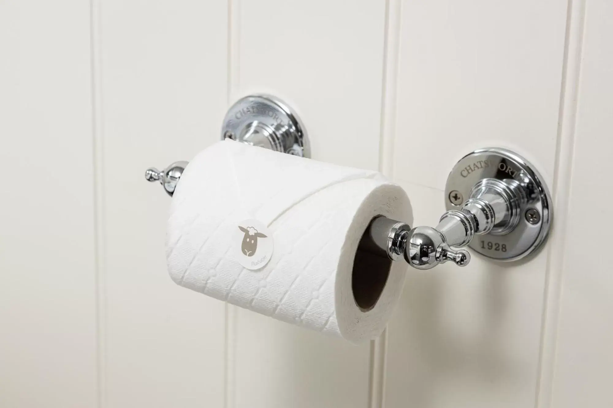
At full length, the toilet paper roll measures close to 10.8 cm.
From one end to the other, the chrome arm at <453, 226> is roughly 7.4 cm.
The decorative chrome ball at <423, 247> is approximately 1.8 cm in width.
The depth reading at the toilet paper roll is 42.9 cm.
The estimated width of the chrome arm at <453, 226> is 2.4 cm.
